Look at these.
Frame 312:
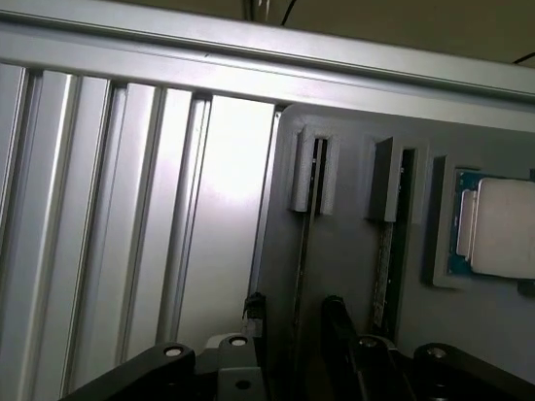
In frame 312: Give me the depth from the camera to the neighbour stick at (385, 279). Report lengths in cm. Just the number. 16.9
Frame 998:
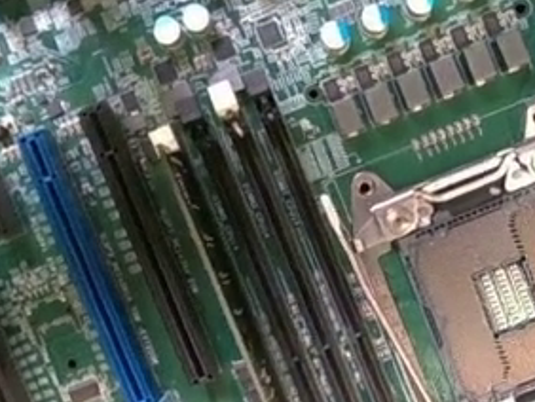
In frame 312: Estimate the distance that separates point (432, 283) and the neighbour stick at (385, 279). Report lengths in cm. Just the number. 2.1
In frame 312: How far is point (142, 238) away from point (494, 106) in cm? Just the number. 18.2
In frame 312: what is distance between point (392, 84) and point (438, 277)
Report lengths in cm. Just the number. 9.4
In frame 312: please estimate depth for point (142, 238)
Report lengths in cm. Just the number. 17.8
